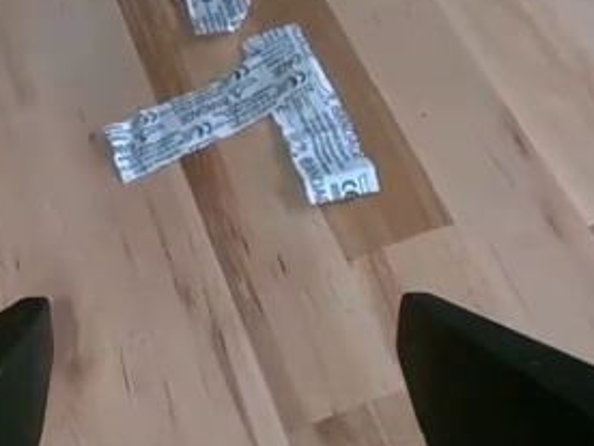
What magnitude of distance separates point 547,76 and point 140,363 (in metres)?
0.201

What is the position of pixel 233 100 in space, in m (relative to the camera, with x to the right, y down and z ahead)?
(-0.028, -0.052, 0.293)

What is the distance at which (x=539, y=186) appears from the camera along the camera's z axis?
0.936 feet

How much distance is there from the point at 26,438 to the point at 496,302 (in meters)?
0.205

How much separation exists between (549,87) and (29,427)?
10.56 inches

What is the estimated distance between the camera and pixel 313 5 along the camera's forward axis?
1.040ft

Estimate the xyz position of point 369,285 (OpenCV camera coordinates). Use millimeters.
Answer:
(24, 22, 264)

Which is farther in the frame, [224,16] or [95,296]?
[224,16]

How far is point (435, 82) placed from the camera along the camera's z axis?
0.993ft

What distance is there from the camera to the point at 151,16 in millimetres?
311

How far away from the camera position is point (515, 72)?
307mm

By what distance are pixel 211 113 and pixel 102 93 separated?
5.0 cm

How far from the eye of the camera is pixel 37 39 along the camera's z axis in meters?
0.303

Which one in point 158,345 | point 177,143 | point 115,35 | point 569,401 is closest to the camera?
point 569,401

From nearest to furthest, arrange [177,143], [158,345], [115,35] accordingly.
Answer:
[158,345]
[177,143]
[115,35]

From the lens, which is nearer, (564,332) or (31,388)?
(31,388)

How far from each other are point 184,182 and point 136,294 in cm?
5.0

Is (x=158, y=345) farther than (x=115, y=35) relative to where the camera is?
No

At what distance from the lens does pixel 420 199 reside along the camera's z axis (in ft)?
0.918

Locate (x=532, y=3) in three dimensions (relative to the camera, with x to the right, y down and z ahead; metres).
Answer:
(0.100, -0.096, 0.323)

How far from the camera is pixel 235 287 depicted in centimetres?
26.1

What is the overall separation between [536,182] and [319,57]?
100 millimetres

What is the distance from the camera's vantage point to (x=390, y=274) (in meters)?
0.266
